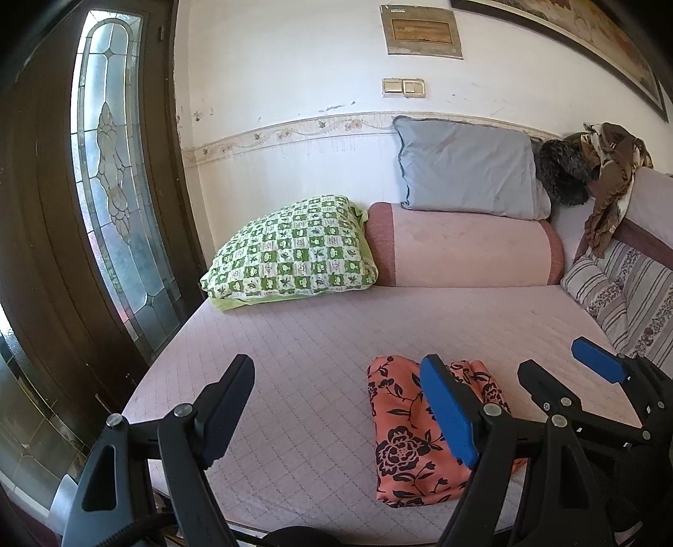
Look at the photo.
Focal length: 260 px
Q1. how far away is the surface at (x=439, y=257) from the camera in this shot
A1. approx. 77.2 cm

Q2. How far from the camera would you say the surface at (x=368, y=189) is?
A2. approx. 103.7 cm

Q3. For this image, determine the depth of the surface at (x=261, y=111).
A3. approx. 98.6 cm

Q4. Camera-wise, the surface at (x=235, y=315) or the surface at (x=236, y=151), which is closer?
A4. the surface at (x=235, y=315)

Q5. Which is the closer of the two, the surface at (x=414, y=125) or the surface at (x=281, y=126)?
A5. the surface at (x=414, y=125)

